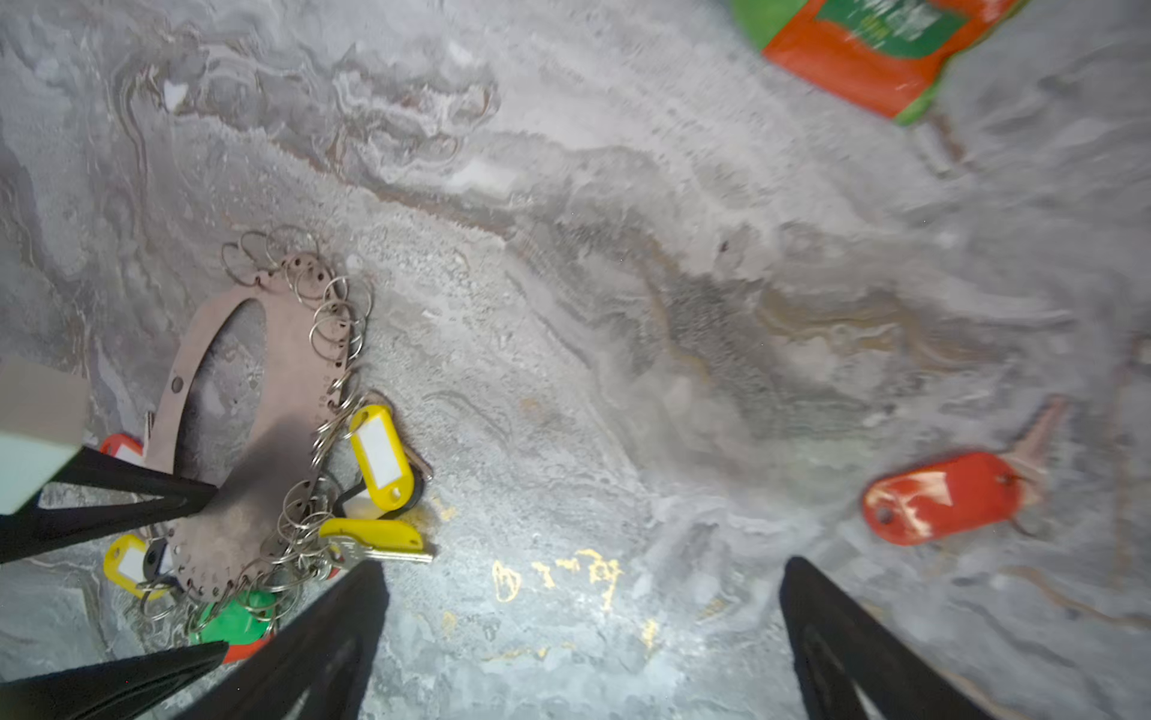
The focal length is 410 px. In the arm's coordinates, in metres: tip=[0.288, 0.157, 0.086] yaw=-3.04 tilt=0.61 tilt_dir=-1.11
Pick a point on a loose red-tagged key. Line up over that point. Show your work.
Loose red-tagged key: at (947, 499)
Going straight down, the gripper lands at: (620, 496)
Offset right in the picture ≈ 0.117 m
Offset up in the picture ≈ 0.004 m
Picture right, in the arm's axes = (cos(yaw), sin(yaw)) = (cos(-3.04), sin(-3.04)) = (-0.995, -0.101)
Picture up, in the arm's axes = (-sin(yaw), cos(yaw)) = (0.101, -0.995)
Move = offset right * picture right + offset up * picture up = 0.117 * (-0.995, -0.101) + 0.004 * (0.101, -0.995) = (-0.116, -0.016) m
Target = tip + move = (0.288, 0.157) + (-0.116, -0.016) = (0.172, 0.141) m
Length of the move = sqrt((-0.116)^2 + (-0.016)^2) = 0.117 m
Lined up already (within 0.02 m)? 0.117 >= 0.02, so no
